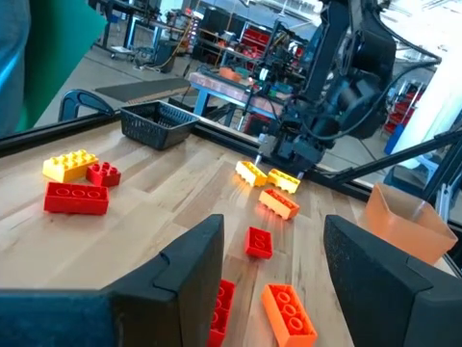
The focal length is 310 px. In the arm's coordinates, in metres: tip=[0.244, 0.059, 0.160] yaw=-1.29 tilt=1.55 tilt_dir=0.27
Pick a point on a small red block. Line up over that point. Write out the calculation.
Small red block: pixel (102, 173)
Spot straight below the gripper: below the picture
Offset right in the picture: about -0.172 m
Offset up in the picture: about 0.301 m
Picture right, in the arm's axes = (cos(yaw), sin(yaw)) = (cos(-1.29), sin(-1.29)) = (0.277, -0.961)
Picture up, in the arm's axes = (-sin(yaw), cos(yaw)) = (0.961, 0.277)
Move = offset right * picture right + offset up * picture up = -0.172 * (0.277, -0.961) + 0.301 * (0.961, 0.277) = (0.242, 0.249) m
New position = tip + move = (0.244, 0.059) + (0.242, 0.249) = (0.486, 0.308) m
Distance to move = sqrt(0.242^2 + 0.249^2) = 0.347 m
Lined up to begin with (within 0.02 m)? 0.347 >= 0.02, so no
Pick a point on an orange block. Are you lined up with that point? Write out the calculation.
Orange block: pixel (291, 323)
Spot straight below the gripper: below the picture
Offset right in the picture: about 0.085 m
Offset up in the picture: about 0.129 m
Picture right, in the arm's axes = (cos(yaw), sin(yaw)) = (cos(-1.29), sin(-1.29)) = (0.277, -0.961)
Picture up, in the arm's axes = (-sin(yaw), cos(yaw)) = (0.961, 0.277)
Move = offset right * picture right + offset up * picture up = 0.085 * (0.277, -0.961) + 0.129 * (0.961, 0.277) = (0.148, -0.046) m
New position = tip + move = (0.244, 0.059) + (0.148, -0.046) = (0.392, 0.013) m
Distance to move = sqrt(0.148^2 + (-0.046)^2) = 0.155 m
Lined up (within 0.02 m)? 0.155 >= 0.02, so no
